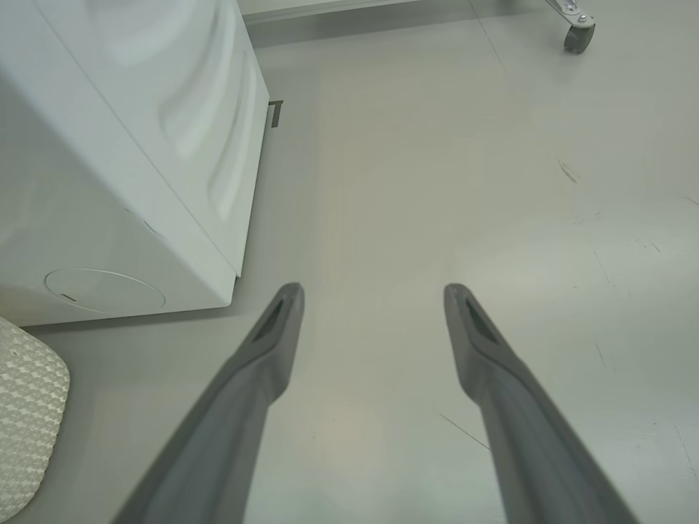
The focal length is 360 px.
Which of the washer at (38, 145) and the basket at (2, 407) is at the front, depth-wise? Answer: Between the washer at (38, 145) and the basket at (2, 407), the one that comes first in depth is the washer.
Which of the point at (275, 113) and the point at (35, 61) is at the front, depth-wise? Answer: Between the point at (275, 113) and the point at (35, 61), the one that comes first in depth is the point at (35, 61).
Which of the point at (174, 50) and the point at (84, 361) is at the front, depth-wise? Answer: Between the point at (174, 50) and the point at (84, 361), the one that comes first in depth is the point at (174, 50).
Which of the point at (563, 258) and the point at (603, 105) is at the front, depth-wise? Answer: Between the point at (563, 258) and the point at (603, 105), the one that comes first in depth is the point at (563, 258).
